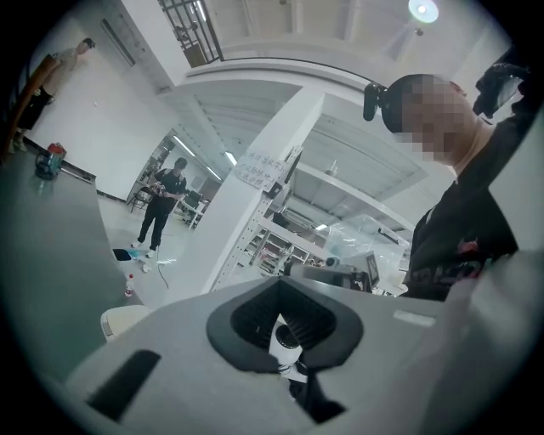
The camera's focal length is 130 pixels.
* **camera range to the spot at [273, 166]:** 27.4 inches.
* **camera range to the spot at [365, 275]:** 7.1 inches.
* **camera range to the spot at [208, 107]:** 76.9 inches.
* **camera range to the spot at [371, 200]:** 27.8 inches.
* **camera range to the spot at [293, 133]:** 29.4 inches.
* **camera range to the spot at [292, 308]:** 3.5 inches.
